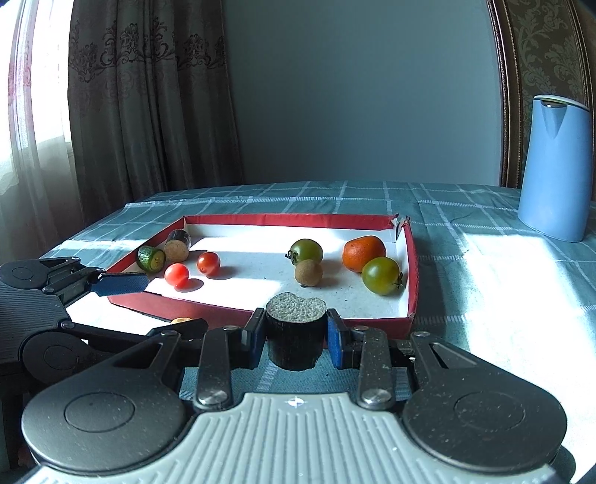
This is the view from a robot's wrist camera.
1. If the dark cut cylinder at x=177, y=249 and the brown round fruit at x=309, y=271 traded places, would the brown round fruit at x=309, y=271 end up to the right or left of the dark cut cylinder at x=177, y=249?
Left.
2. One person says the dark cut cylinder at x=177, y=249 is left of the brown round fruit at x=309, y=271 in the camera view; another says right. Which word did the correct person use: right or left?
Left.
